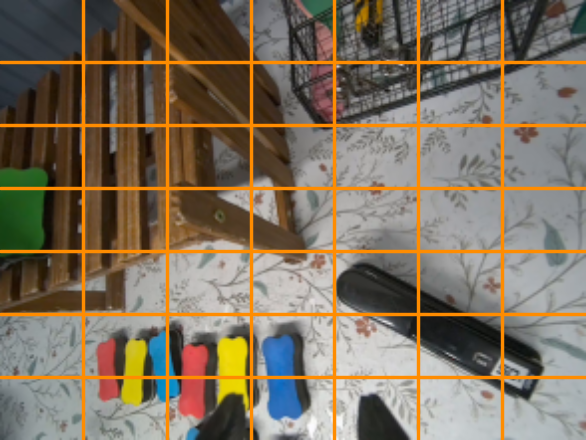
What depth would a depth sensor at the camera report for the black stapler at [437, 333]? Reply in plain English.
It's roughly 20.0 cm from the lens.
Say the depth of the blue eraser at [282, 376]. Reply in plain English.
It's 27.1 cm away.
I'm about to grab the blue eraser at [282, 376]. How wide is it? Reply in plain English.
The blue eraser at [282, 376]: about 3.7 cm.
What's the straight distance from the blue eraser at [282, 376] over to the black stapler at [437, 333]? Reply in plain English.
Close to 14.7 cm.
